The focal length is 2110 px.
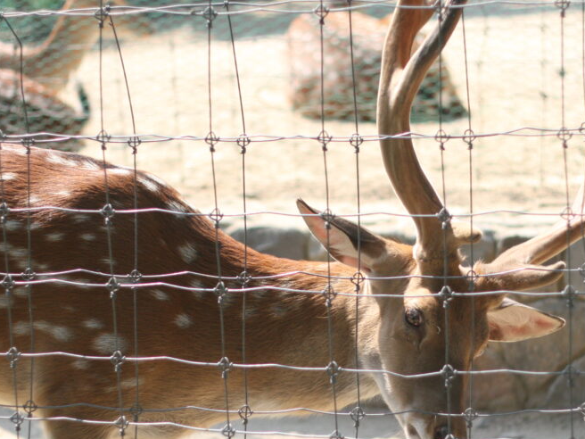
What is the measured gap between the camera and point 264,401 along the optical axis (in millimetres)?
7451

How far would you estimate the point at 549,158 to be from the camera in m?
13.9

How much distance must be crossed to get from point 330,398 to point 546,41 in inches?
364

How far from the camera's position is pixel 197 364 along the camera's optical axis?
6.61 m

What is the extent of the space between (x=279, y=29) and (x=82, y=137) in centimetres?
1389

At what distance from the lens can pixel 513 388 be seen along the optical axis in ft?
35.8

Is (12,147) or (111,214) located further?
(12,147)

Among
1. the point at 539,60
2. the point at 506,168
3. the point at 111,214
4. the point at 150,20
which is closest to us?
the point at 111,214

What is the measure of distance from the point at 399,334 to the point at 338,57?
9.66 meters

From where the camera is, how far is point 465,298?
695 centimetres

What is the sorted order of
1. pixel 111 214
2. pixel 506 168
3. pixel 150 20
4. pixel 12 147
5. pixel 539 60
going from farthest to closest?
pixel 150 20 → pixel 539 60 → pixel 506 168 → pixel 12 147 → pixel 111 214

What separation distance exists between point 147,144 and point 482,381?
5.55 m

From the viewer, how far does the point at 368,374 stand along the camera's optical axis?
7.43 metres

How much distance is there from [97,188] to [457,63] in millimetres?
11023

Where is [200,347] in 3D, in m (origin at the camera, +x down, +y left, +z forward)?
(0.44, 0.31, 7.20)

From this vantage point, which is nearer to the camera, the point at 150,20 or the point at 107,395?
the point at 107,395

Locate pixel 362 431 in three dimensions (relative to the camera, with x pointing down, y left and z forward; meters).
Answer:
(1.09, -0.36, 10.86)

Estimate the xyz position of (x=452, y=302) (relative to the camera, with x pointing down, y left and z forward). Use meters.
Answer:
(0.27, -0.52, 6.91)

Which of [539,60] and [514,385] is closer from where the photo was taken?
[514,385]

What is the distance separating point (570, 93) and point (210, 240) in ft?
28.7

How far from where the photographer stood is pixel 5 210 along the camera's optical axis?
6408 millimetres

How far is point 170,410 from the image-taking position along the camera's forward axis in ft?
21.6

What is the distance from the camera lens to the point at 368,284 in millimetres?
7443
